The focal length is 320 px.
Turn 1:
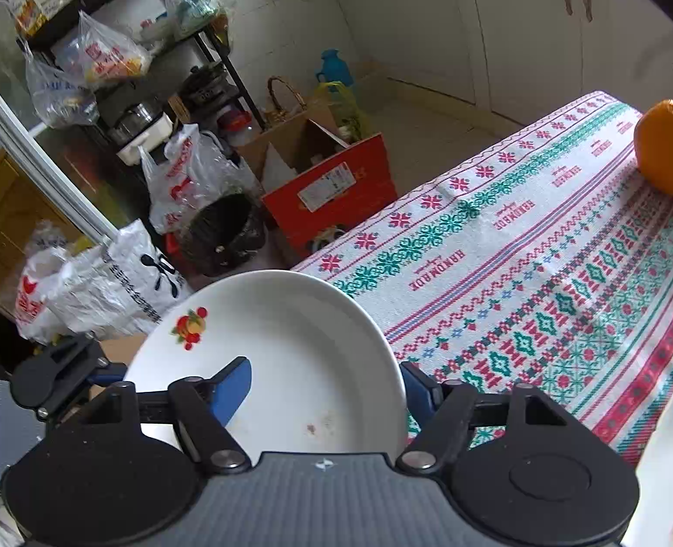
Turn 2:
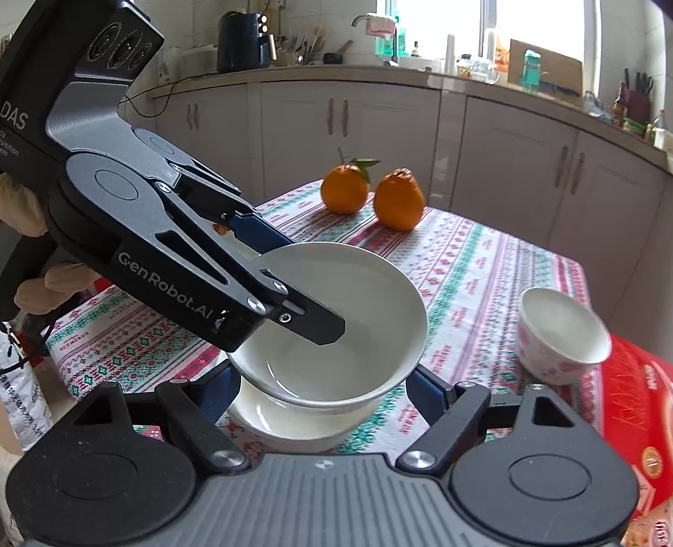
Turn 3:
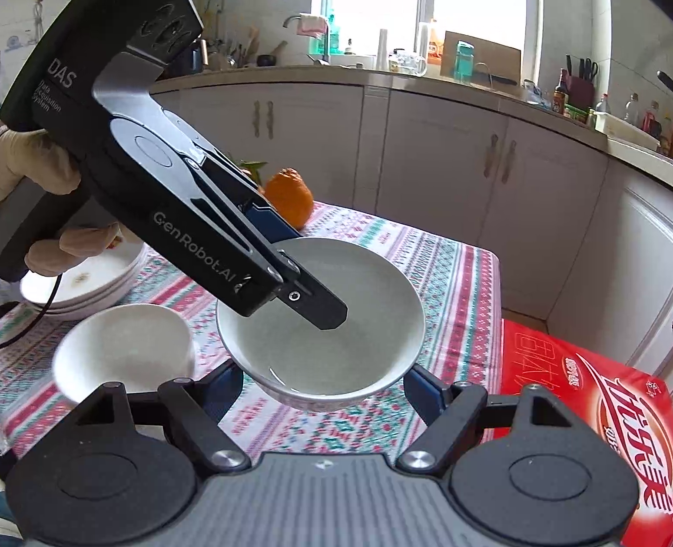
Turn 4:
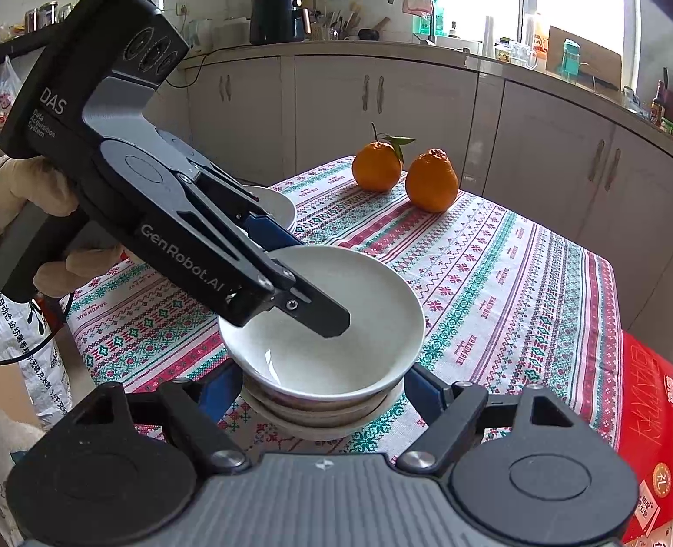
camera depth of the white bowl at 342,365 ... 0.175 metres
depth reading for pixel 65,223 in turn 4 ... 0.110 metres
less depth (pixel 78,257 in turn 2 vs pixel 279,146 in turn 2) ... pixel 78,257 in turn 2
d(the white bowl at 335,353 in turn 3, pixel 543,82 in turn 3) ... 1.527 metres
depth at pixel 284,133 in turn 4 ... 1.372 metres
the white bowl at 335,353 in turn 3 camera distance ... 0.173 metres
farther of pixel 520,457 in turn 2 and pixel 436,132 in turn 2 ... pixel 436,132 in turn 2
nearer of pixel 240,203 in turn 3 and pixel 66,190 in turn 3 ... pixel 66,190 in turn 3
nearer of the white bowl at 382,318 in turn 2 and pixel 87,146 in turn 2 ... pixel 87,146 in turn 2
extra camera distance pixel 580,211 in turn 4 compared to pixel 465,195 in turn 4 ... 0.291 metres
